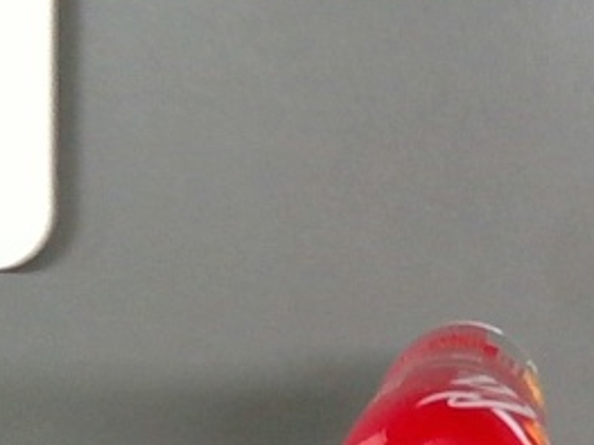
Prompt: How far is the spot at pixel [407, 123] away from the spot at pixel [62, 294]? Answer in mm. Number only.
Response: 212

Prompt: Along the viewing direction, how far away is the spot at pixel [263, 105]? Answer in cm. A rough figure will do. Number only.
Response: 48

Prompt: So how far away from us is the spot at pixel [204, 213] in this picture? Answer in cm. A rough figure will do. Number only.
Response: 49

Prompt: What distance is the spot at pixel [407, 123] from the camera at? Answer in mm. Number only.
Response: 463

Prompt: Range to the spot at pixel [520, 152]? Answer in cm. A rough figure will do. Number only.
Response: 45

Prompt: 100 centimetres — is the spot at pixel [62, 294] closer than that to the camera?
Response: yes

